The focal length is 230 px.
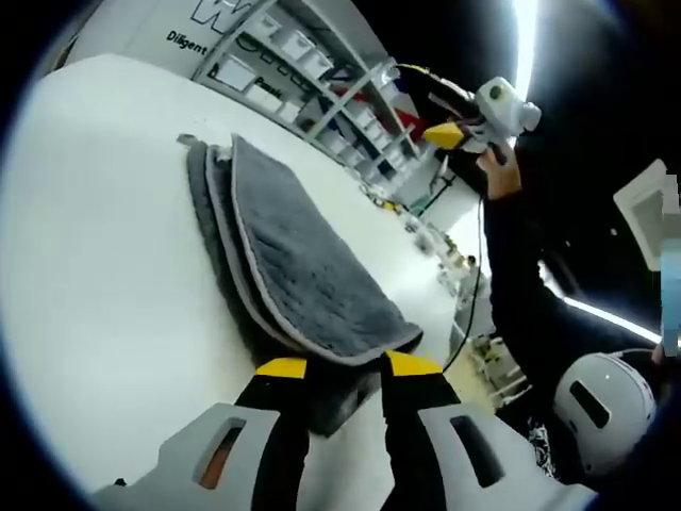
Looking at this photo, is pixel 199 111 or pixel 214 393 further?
pixel 199 111

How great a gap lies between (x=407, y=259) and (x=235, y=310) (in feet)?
2.09

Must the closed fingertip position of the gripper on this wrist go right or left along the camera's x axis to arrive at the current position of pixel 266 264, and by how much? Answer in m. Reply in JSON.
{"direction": "left", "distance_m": 0.052}

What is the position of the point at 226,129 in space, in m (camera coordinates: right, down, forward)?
(-0.259, -0.275, 0.388)

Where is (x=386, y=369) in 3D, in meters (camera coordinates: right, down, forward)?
(0.020, 0.055, 0.098)

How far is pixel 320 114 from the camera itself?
2860mm

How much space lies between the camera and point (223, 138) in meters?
0.34

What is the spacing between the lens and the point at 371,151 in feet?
13.01

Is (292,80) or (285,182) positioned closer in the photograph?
(285,182)

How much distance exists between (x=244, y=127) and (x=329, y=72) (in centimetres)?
273.3

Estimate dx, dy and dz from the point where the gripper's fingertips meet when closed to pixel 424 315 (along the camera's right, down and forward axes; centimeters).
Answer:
(15.8, 6.7, 29.1)

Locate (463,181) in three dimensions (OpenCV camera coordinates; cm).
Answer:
(325.3, -203.1, 537.7)

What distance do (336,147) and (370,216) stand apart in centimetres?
266.1

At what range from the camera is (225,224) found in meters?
0.15

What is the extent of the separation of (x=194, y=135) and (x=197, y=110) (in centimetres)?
22.5

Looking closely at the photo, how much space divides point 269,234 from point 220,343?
0.09 metres

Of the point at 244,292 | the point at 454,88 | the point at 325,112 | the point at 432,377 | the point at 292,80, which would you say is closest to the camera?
the point at 432,377

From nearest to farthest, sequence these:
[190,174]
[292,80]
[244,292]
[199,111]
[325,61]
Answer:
[244,292], [190,174], [199,111], [325,61], [292,80]

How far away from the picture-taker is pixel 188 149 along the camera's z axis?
0.734 ft

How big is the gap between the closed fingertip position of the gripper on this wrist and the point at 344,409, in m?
0.05

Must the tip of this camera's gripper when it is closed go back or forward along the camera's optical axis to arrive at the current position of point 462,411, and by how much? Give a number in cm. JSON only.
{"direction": "back", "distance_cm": 7.0}

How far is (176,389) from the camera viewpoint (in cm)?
7.1

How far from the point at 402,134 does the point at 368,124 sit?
0.82 meters

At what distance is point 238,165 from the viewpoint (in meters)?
0.22

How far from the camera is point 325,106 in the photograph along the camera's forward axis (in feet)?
9.12

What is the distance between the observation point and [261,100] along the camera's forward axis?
1.91m

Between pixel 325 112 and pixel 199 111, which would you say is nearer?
pixel 199 111
